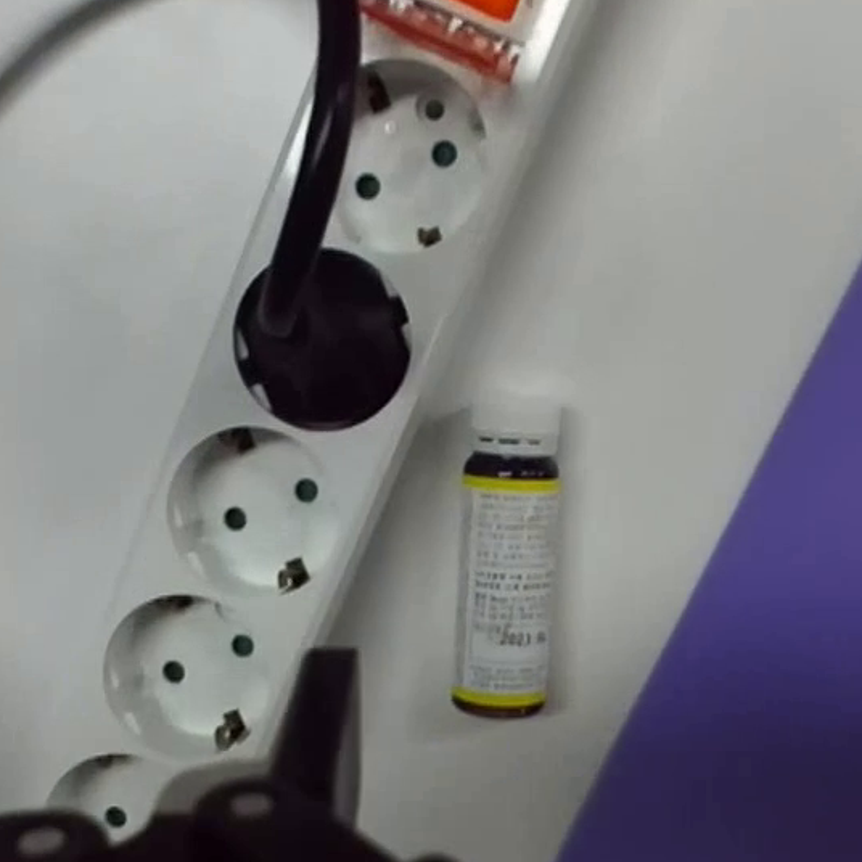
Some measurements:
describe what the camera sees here A white power strip with a black plug in one socket lies on a pale surface beside a small dark bottle with a white cap, with a purple area at the right and part of a black gripper at the bottom.
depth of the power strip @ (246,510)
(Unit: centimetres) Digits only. 29
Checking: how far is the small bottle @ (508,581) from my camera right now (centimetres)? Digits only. 29
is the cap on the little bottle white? Yes, the bottle's cap is white.
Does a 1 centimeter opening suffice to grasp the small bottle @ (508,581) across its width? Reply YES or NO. NO
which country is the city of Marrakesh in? Marrakesh is in Morocco.
